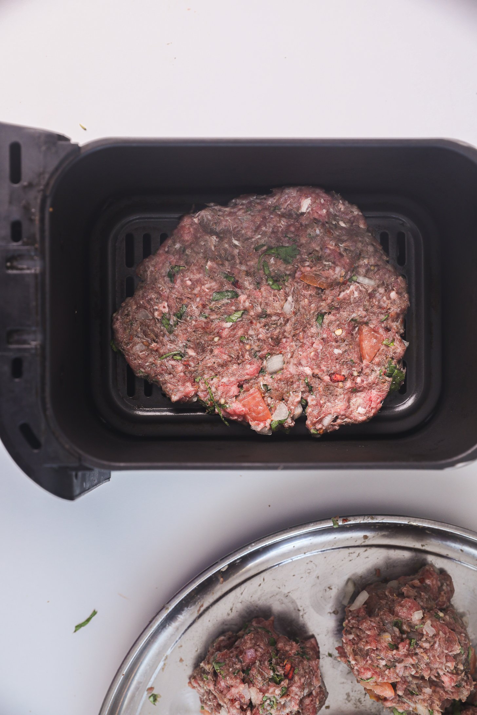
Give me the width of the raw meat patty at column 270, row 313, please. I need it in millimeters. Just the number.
148
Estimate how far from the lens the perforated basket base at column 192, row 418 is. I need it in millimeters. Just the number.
323
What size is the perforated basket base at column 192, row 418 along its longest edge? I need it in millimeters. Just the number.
186
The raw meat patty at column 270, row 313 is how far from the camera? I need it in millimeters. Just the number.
301
